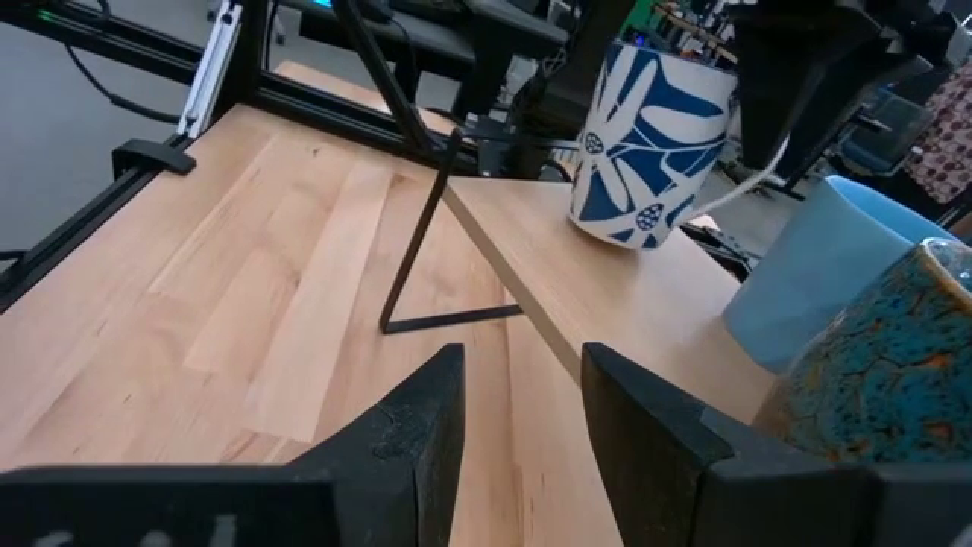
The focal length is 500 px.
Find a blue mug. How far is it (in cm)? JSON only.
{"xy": [852, 230], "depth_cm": 23.8}
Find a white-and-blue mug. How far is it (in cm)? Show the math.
Location: (653, 135)
Edge pixels: (618, 245), (678, 57)
Size in pixels = √((678 - 618)² + (245 - 57)²) = 197 px
True size ≈ 11.1 cm
Depth = focal length · true size / size in pixels = 500 · 11.1 / 197 = 28.2 cm
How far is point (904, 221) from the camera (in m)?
0.280
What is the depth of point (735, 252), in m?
0.752
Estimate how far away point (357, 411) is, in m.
0.334
